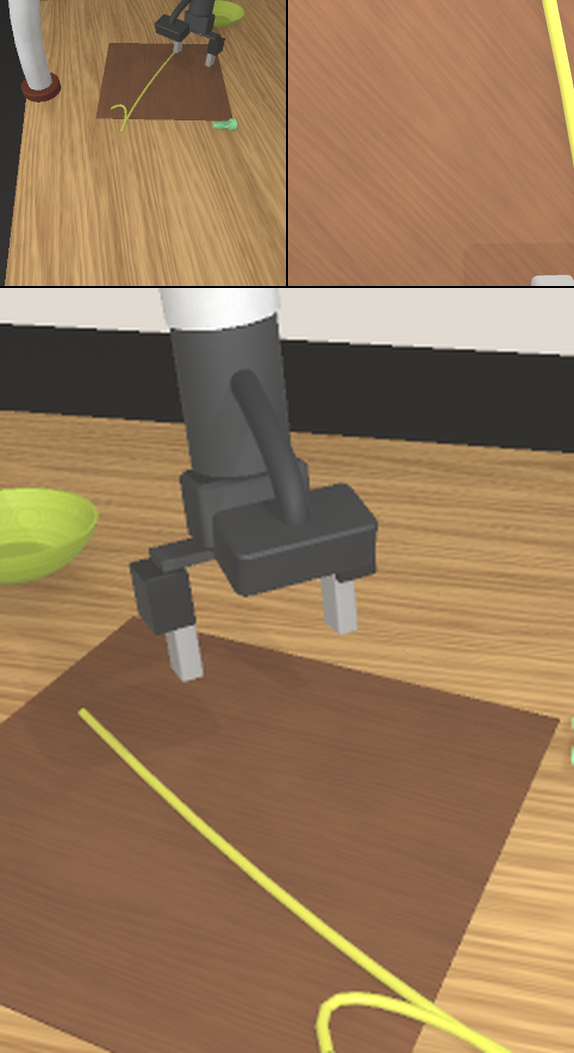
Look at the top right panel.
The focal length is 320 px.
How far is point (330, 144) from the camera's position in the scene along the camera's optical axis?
0.15m

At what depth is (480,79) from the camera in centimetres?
14.0

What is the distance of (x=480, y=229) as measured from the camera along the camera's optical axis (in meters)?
0.16

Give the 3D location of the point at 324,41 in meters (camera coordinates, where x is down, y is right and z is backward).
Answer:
(-0.044, -0.046, -0.140)

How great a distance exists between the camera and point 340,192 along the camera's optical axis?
0.15m

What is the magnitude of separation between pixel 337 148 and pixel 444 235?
6.6cm

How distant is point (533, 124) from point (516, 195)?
0.03m

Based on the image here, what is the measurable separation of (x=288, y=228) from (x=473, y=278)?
0.10 m

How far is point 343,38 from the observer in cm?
13.9

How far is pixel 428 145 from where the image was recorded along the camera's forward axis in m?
0.15

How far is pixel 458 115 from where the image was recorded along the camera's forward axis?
144 mm

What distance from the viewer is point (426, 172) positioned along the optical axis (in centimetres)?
15.1

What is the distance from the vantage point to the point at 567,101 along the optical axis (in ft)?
0.45

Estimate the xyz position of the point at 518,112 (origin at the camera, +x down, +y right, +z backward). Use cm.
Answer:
(-1.3, 3.8, -14.3)

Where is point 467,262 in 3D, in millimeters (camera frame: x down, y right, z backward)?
(59, 18, -160)
